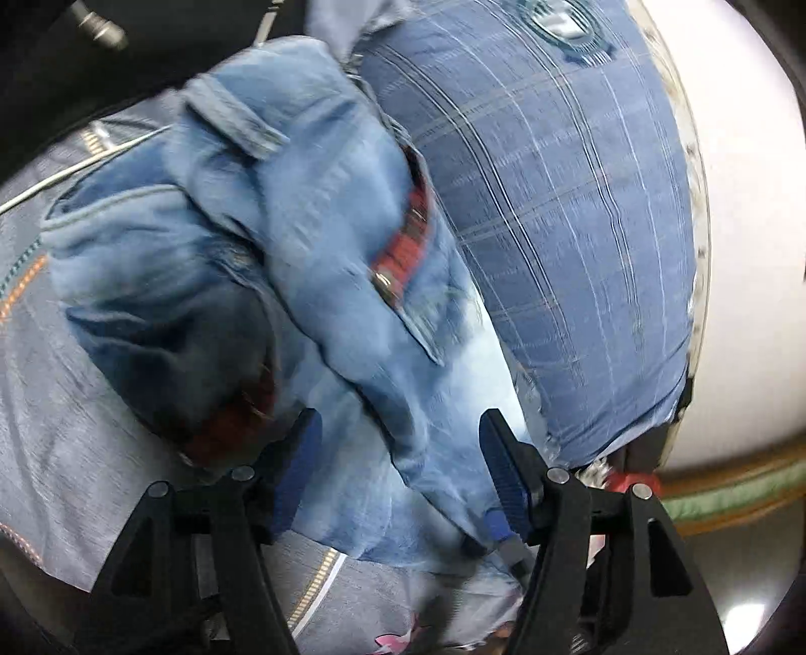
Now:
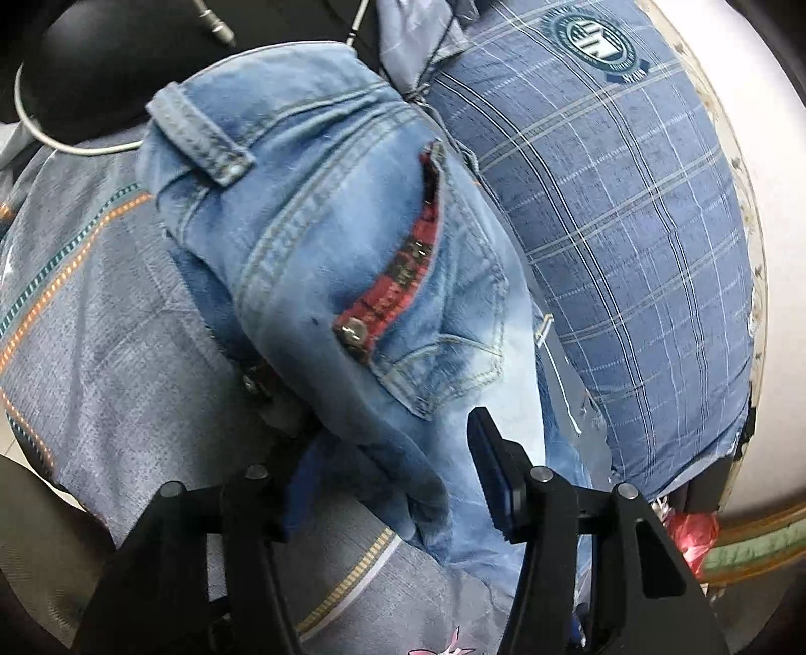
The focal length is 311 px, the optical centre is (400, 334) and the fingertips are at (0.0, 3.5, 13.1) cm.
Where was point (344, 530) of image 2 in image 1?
[293, 557]
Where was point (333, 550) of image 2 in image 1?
[288, 574]
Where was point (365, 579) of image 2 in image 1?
[322, 591]
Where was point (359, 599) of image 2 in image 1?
[321, 607]
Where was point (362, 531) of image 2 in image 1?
[309, 556]
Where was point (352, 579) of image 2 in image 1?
[311, 594]
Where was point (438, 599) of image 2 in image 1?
[390, 594]
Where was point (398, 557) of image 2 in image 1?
[346, 567]
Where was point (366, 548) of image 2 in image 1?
[317, 568]
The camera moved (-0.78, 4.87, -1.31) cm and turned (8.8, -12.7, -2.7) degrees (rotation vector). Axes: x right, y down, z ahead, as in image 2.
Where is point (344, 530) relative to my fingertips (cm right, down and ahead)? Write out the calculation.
Match in image 1: (293, 557)
Lens distortion: too large to triangulate
Depth by eye ≈ 15.3 cm
Right of the camera ≈ -3.3 cm
Down from the camera ≈ 11.4 cm
Offset = (right, down, depth) - fingertips = (-3.3, 11.4, 15.3) - (0.0, 3.5, 13.1) = (-3.3, 7.9, 2.2) cm
Would closing now pinch that exact spot? no
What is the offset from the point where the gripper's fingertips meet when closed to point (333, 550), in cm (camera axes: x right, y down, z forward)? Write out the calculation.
Match in image 1: (288, 574)
Lens distortion: too large to triangulate
Depth by eye ≈ 14.5 cm
Right of the camera ≈ -3.8 cm
Down from the camera ≈ 12.5 cm
Offset = (right, down, depth) - fingertips = (-3.8, 12.5, 14.5) - (0.0, 3.5, 13.1) = (-3.8, 9.0, 1.4) cm
Would closing now pinch that exact spot? no
